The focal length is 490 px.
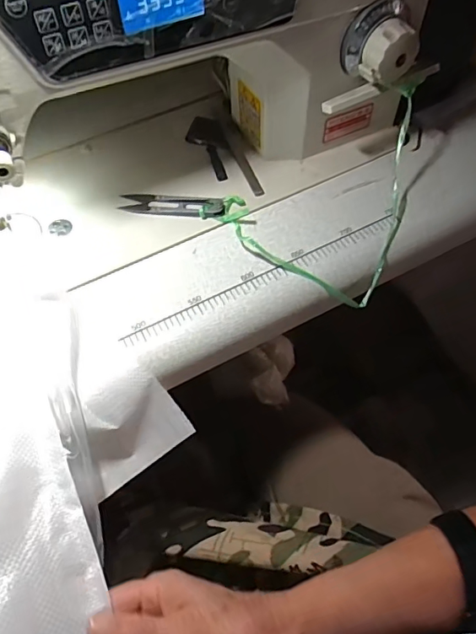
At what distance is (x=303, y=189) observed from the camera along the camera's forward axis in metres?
0.456

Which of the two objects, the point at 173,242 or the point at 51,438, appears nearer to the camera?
the point at 51,438

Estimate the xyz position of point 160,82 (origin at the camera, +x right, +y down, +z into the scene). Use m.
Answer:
(-0.088, -0.269, 0.556)

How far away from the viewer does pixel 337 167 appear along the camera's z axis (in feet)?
1.532

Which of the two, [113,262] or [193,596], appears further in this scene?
[113,262]

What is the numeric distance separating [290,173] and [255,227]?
73 millimetres

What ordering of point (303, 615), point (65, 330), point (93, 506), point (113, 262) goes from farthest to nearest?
1. point (113, 262)
2. point (65, 330)
3. point (93, 506)
4. point (303, 615)

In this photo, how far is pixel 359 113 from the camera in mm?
459

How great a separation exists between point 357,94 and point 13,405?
0.366 meters

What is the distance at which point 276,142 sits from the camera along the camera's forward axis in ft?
1.507

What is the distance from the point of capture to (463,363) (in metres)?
0.750

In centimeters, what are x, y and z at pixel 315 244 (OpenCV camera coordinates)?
(6.7, -6.4, 42.4)

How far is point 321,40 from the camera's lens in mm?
386

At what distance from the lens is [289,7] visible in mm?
347

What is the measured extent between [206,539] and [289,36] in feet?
1.380

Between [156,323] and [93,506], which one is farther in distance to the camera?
[156,323]

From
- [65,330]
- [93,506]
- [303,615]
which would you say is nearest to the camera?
[303,615]

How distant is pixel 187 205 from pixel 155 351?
0.481 feet

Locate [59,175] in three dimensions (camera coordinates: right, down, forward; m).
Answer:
(-0.176, -0.139, 0.479)

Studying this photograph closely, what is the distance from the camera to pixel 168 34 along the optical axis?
1.065ft

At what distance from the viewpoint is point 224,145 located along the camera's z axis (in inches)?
19.17

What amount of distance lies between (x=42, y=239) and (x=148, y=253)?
9.8cm

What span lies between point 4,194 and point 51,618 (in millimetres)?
357
